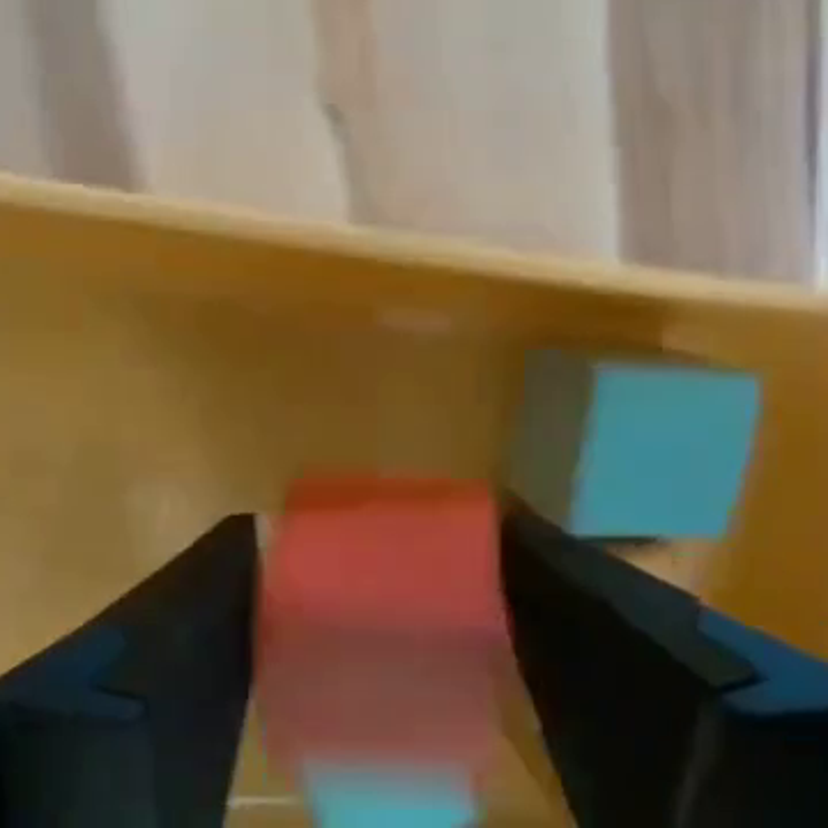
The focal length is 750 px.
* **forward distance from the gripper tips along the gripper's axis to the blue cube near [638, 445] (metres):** 0.018
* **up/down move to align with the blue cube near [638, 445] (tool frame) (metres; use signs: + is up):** 0.008
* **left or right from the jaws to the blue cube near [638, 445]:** right
